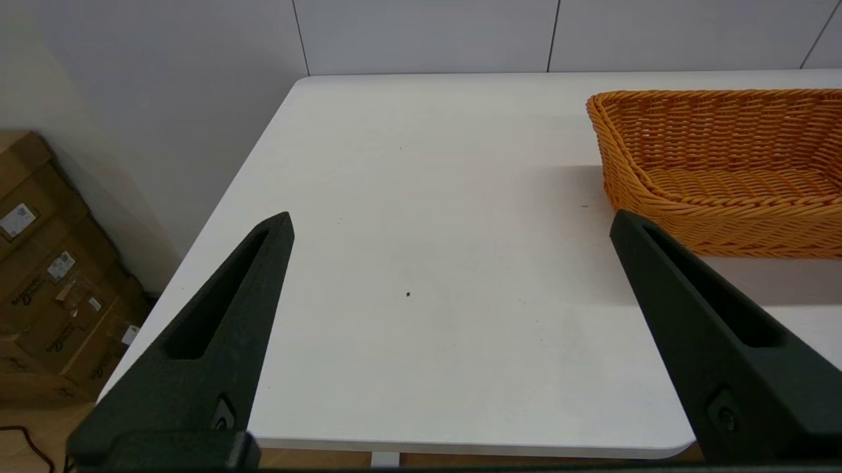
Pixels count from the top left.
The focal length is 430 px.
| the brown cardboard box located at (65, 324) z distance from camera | 34.9 inches. |
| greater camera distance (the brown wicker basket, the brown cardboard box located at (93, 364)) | The brown cardboard box. |
